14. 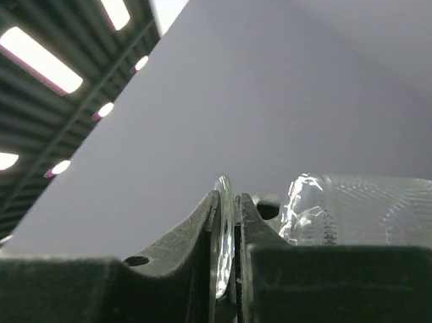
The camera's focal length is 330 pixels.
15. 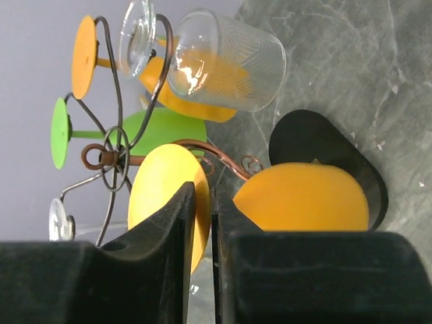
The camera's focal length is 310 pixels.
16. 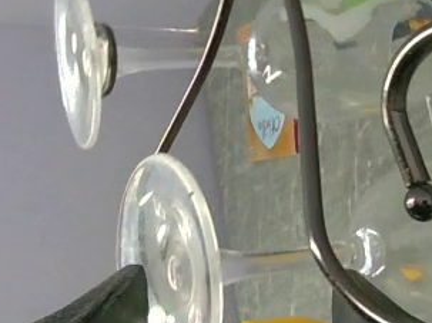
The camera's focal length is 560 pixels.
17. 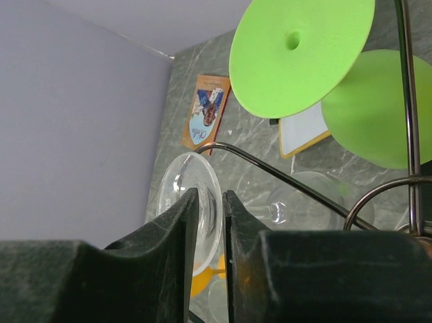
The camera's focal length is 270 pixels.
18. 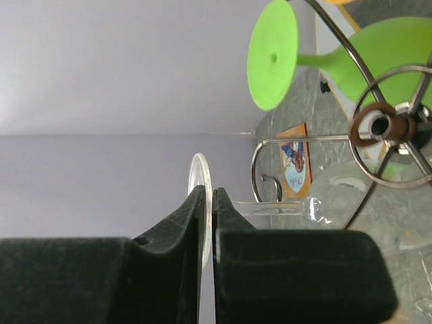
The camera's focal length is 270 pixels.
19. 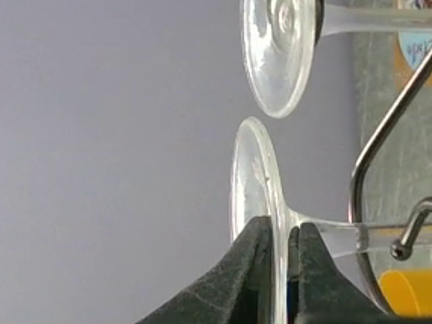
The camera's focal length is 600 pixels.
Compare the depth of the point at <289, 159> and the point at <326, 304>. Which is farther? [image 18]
The point at <289, 159>, it's more distant.
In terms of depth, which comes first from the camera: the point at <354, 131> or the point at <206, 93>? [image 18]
The point at <354, 131> is closer to the camera.
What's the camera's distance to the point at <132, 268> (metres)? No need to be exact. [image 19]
Maybe 0.87 metres.
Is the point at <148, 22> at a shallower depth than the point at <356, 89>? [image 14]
nope
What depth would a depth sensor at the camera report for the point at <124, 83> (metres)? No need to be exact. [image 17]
Estimated at 0.83 metres.
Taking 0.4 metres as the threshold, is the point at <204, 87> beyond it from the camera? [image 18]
yep
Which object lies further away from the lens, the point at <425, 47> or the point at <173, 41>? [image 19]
The point at <173, 41> is the farther one.
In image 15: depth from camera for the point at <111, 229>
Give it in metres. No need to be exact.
About 1.04 metres from the camera.
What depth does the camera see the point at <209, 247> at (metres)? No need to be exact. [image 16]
Estimated at 0.14 metres.
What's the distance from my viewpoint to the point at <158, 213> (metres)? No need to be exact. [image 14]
0.90 metres or so.
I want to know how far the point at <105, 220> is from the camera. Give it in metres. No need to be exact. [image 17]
It's 0.82 metres away.
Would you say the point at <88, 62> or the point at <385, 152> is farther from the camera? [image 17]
The point at <88, 62> sits farther back.
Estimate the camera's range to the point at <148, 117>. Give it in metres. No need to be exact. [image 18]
0.84 metres from the camera.
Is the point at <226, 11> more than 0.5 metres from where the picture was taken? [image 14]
yep
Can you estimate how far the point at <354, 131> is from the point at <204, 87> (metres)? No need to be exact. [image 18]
Estimated: 0.65 metres.
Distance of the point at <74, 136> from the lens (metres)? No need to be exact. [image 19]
Approximately 0.88 metres.
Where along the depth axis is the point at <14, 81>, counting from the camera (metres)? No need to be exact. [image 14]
I'd estimate 2.28 metres.
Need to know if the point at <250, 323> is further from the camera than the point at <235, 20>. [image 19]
nope
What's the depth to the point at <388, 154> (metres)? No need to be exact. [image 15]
The camera is 0.39 metres from the point at <388, 154>.
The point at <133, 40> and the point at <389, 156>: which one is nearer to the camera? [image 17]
Pretty sure it's the point at <389, 156>.
